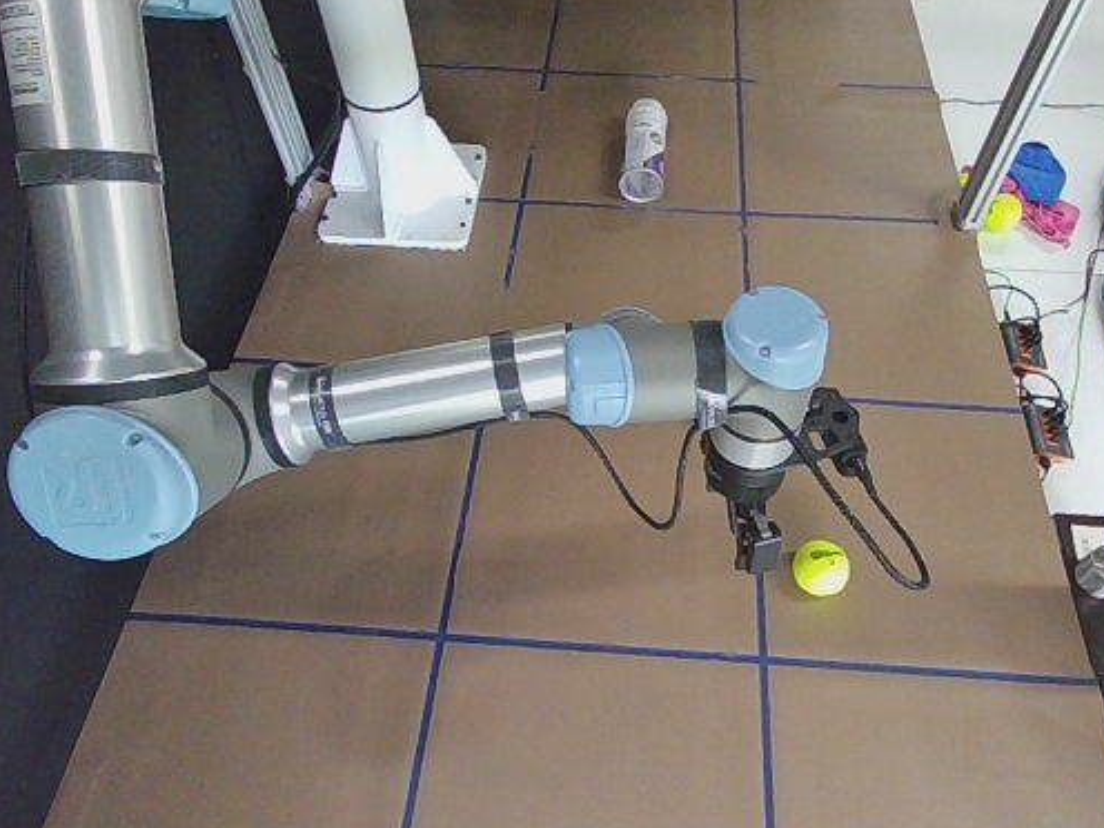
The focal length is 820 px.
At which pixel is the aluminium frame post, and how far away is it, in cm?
(1036, 85), 119.9 cm
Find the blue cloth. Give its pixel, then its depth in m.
(1038, 172), 1.648 m
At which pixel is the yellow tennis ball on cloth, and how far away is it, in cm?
(1004, 212), 155.1 cm
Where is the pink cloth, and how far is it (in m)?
(1060, 219), 1.579 m
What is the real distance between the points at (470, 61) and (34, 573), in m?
1.251
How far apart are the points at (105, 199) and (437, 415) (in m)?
0.299
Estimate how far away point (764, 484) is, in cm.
71.5
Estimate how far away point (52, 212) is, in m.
0.553
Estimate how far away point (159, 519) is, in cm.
57.5
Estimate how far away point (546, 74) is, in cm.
169.9
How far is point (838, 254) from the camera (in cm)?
140.3
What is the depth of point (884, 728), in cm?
95.7
